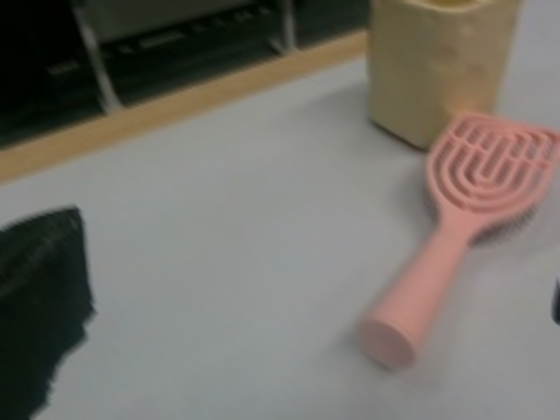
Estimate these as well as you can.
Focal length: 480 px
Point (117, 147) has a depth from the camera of 411 mm.
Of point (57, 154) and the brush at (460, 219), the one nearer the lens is the brush at (460, 219).
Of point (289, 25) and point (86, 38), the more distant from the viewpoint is point (289, 25).
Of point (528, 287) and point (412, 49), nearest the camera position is point (528, 287).
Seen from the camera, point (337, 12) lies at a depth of 2255 mm.
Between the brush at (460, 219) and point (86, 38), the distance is 1567 mm.
